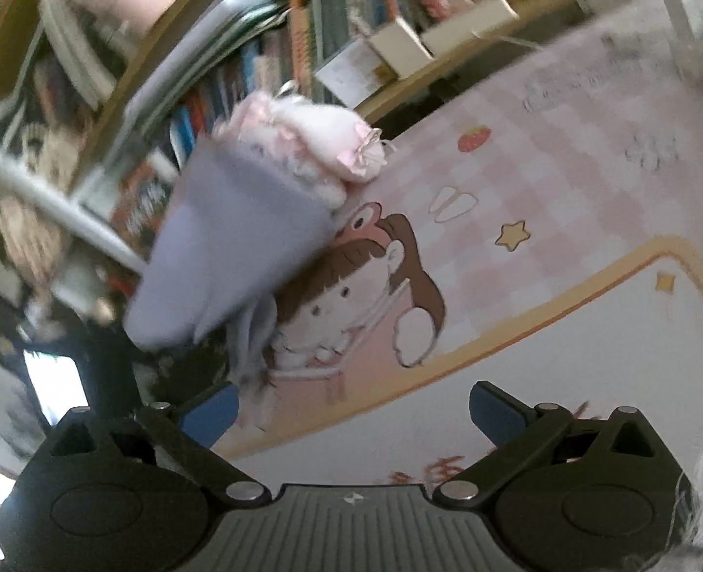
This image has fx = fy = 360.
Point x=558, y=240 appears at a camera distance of 8 in.
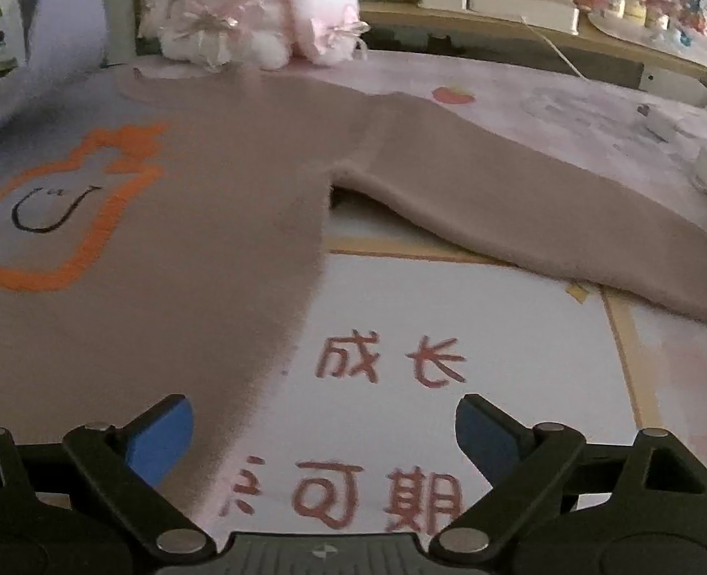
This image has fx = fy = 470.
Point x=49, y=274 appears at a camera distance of 9 in.
